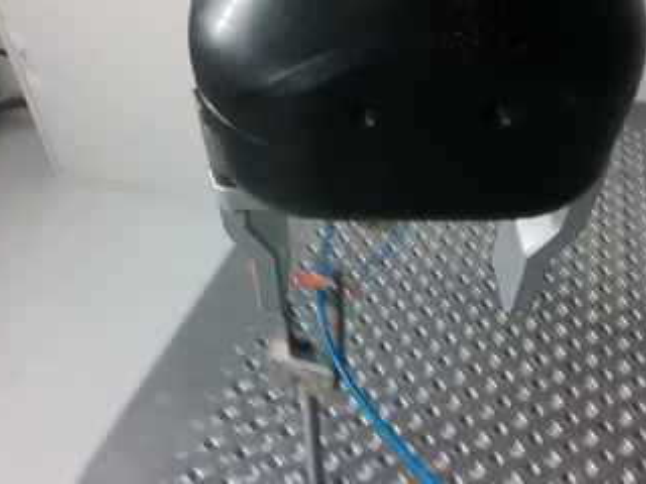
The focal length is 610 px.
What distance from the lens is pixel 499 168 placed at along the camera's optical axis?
0.289 feet

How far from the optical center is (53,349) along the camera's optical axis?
1.350 metres

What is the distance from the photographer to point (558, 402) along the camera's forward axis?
38.1cm

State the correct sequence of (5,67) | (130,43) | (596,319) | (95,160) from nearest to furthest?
(596,319), (130,43), (95,160), (5,67)

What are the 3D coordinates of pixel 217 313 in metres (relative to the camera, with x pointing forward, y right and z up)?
(0.446, -0.077, -0.052)

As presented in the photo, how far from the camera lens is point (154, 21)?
136.0 cm

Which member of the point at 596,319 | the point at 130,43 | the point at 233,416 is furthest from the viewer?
the point at 130,43

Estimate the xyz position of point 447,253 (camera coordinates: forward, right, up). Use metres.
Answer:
(0.488, 0.100, -0.009)

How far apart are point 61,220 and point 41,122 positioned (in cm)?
27.0

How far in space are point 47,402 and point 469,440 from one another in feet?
3.658

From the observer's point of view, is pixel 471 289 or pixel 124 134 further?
pixel 124 134

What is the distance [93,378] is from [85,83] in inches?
28.58

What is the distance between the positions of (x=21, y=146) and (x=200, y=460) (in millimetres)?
1871

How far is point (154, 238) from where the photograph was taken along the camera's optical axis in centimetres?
160.6

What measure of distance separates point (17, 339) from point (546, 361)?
4.177 feet

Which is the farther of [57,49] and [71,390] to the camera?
[57,49]

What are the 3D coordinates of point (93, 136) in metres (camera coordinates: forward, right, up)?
(1.655, -0.603, 0.279)

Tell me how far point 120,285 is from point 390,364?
1202mm

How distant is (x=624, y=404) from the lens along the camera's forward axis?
0.376m

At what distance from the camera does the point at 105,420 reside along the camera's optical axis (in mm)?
1215

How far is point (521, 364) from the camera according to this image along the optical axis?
403 mm

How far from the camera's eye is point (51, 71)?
1.556m

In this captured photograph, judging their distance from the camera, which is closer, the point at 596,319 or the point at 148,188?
the point at 596,319
